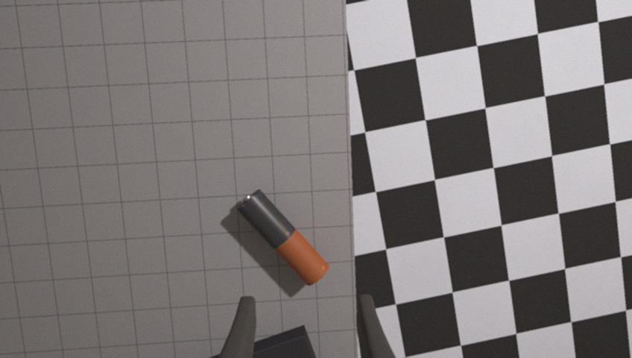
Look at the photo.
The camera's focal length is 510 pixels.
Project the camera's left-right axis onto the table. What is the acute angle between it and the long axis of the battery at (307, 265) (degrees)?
49
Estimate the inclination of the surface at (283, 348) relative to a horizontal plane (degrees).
1
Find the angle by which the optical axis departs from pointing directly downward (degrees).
10
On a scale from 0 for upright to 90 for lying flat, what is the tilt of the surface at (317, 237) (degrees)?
90
